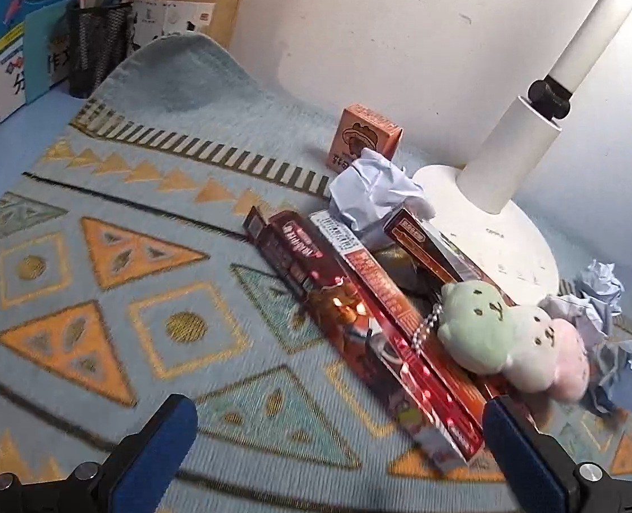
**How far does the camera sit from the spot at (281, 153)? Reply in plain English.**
The image puts the spot at (281, 153) at a depth of 266 mm.

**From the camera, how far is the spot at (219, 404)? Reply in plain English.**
Seen from the camera, the spot at (219, 404) lies at a depth of 134 mm.

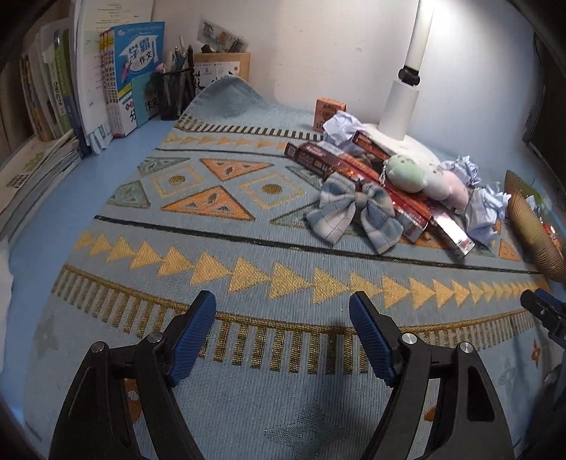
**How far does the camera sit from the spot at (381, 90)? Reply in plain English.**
The image puts the spot at (381, 90) at a depth of 311 mm.

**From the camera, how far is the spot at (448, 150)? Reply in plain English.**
Seen from the camera, the spot at (448, 150) lies at a depth of 360 mm.

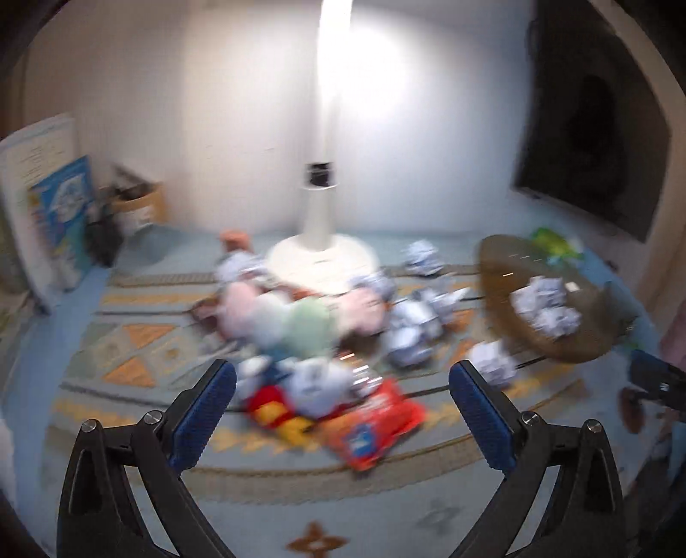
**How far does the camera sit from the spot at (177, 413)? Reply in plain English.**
The image puts the spot at (177, 413) at a depth of 66 mm.

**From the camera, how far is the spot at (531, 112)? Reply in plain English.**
Seen from the camera, the spot at (531, 112) lies at a depth of 263 mm.

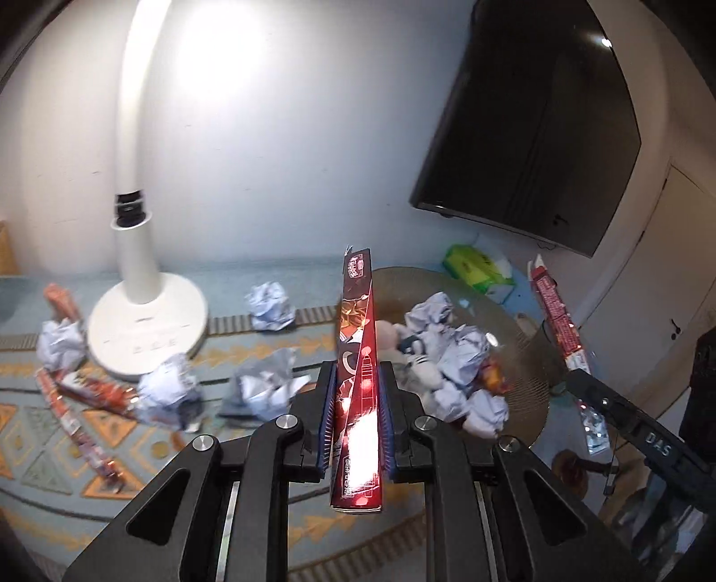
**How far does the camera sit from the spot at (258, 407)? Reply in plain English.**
The image puts the spot at (258, 407) at a depth of 189 mm.

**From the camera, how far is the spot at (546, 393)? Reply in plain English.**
Seen from the camera, the spot at (546, 393) lies at a depth of 248 mm.

